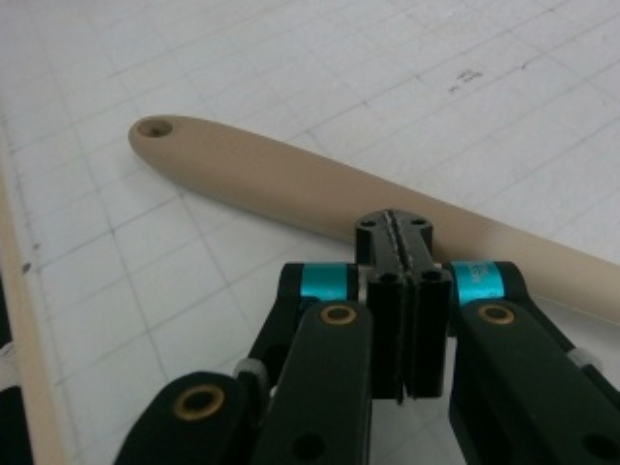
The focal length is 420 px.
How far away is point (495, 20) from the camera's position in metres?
0.168

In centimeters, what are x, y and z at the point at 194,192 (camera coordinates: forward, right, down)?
(14.0, -3.7, -1.3)

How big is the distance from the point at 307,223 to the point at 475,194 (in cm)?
5.5

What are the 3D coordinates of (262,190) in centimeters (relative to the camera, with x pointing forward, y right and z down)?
(10.7, -1.2, -1.0)

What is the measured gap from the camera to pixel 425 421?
0.093 metres

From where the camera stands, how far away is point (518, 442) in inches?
1.87

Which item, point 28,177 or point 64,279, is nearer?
point 64,279

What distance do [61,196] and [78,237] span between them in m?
0.020

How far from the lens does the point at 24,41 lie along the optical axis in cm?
20.7

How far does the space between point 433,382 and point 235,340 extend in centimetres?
5.6

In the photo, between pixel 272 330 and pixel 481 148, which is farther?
pixel 481 148

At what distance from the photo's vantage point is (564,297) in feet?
0.281

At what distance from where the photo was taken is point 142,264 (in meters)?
0.129

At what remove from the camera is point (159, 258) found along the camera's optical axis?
0.424 feet

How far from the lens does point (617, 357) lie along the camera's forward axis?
3.22 inches

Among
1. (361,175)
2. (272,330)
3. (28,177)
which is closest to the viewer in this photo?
(272,330)

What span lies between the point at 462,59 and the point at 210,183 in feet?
0.353

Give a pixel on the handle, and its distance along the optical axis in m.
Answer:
(256,179), 0.109 m
